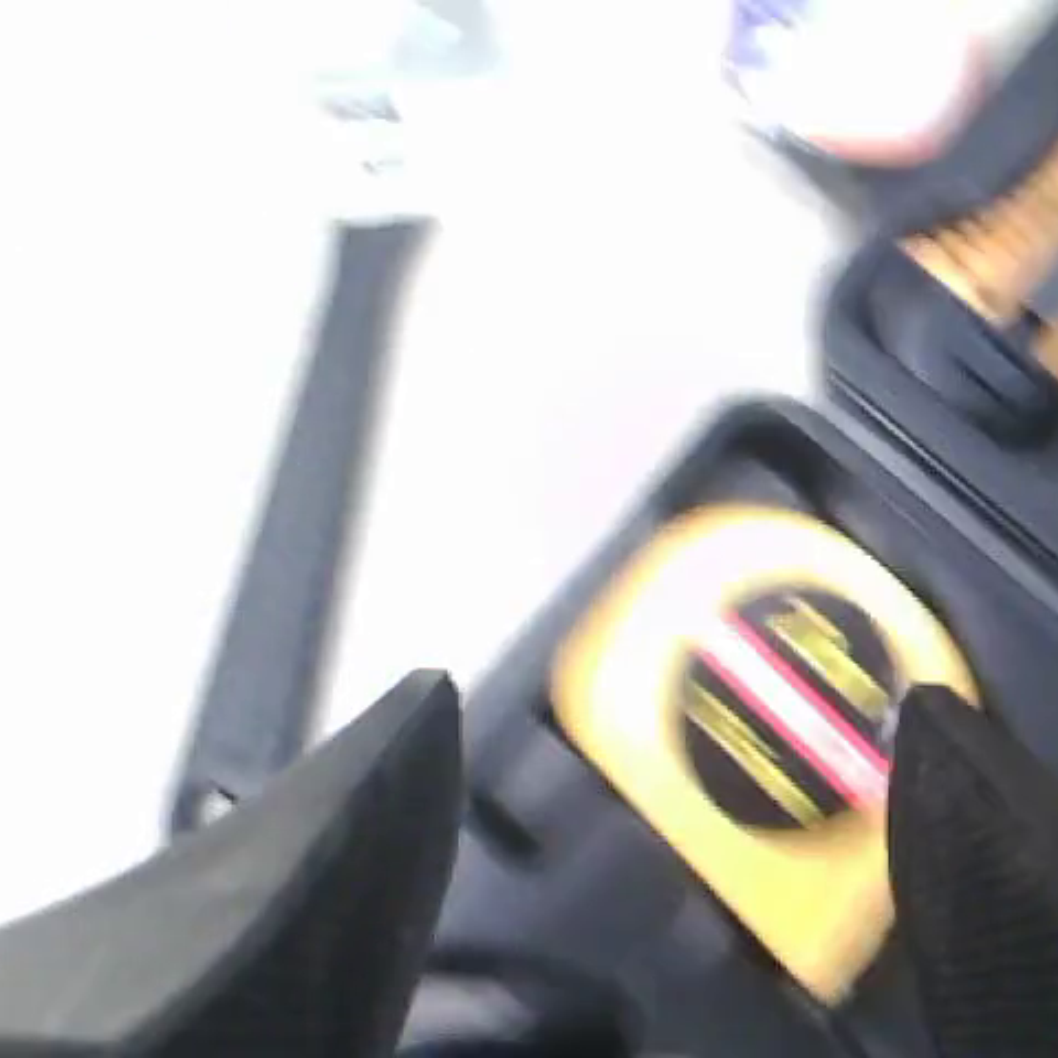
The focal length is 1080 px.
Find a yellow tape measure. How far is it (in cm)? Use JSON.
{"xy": [730, 682], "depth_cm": 17.8}
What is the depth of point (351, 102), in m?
0.236
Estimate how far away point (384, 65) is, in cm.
23.7
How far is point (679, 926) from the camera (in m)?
0.175
